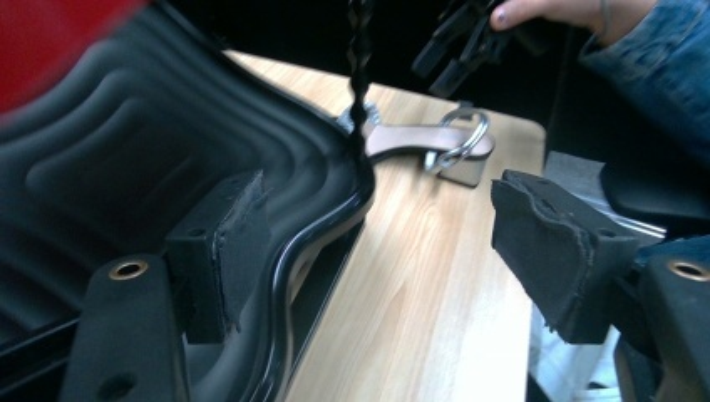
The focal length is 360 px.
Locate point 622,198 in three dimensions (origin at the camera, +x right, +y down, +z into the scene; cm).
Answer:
(29.1, -0.3, 39.3)

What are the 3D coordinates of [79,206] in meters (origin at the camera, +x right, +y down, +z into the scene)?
(-0.168, 0.003, 0.220)

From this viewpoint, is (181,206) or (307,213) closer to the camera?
(181,206)

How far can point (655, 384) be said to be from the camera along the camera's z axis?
62mm

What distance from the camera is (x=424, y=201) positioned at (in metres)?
0.433

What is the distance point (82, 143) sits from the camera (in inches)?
9.35

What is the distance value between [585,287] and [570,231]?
1.1 cm

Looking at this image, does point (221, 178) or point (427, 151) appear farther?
point (427, 151)

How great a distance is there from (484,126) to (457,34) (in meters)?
0.110

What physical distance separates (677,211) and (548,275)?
41.7cm

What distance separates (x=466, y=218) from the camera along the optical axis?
16.49 inches

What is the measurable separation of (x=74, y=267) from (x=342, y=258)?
0.220 meters

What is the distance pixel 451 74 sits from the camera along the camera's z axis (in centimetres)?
38.7

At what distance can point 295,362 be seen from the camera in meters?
0.303

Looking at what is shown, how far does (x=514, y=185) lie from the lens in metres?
0.098

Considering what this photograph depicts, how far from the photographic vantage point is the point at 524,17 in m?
0.342

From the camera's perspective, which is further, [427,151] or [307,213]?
[427,151]

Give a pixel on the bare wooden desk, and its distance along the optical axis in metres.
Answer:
(436, 268), 0.375 metres
